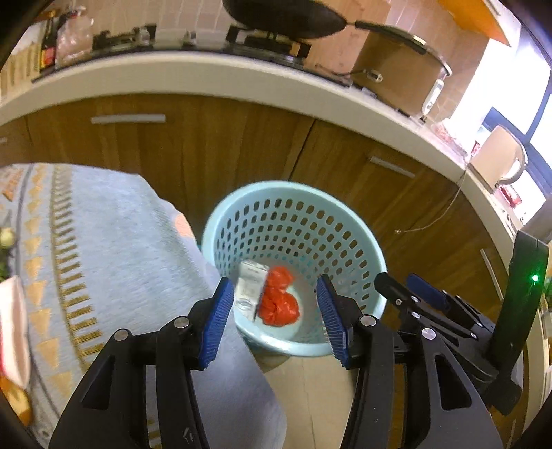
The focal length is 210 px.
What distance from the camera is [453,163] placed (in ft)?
1.164

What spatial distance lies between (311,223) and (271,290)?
163mm

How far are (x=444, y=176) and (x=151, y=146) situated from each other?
65.0 cm

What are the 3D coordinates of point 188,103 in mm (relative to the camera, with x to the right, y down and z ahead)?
(-127, -181, 249)

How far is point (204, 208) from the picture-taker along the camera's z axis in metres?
0.428

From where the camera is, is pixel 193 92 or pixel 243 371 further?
pixel 193 92

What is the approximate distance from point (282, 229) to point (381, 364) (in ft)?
1.214

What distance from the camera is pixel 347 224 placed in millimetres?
358

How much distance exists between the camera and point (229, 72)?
21.3cm

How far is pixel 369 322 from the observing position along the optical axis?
73 mm

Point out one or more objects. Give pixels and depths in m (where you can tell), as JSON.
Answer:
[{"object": "brown pot", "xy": [400, 65]}, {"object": "dark pan", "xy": [283, 15]}, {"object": "light patterned cloth", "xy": [103, 235], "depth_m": 0.144}]

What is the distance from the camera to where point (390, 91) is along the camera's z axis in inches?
15.92

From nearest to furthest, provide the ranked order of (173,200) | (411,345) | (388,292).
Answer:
(411,345)
(388,292)
(173,200)

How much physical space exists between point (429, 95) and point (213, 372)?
0.700 metres

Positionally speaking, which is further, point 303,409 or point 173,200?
point 303,409

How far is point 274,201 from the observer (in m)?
0.360

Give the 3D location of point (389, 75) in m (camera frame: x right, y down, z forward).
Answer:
(0.288, -0.390, 0.377)

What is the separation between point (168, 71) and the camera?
0.632ft
